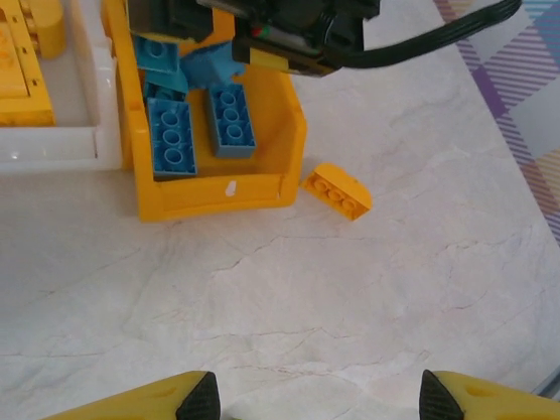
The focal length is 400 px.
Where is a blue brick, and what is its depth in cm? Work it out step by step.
Position in the image: (227, 110)
Endpoints: (210, 124), (249, 118)
Apparent size = sqrt((249 - 210)^2 + (124 - 118)^2) = 39 px
Actual size: about 3.3 cm
Distance = focal length * actual size / apparent size = 400 * 3.3 / 39 = 33.8 cm
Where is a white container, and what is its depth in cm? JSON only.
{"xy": [84, 141], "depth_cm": 24.8}
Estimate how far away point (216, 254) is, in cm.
31.1
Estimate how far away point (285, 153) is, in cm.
30.7
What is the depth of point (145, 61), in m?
0.279
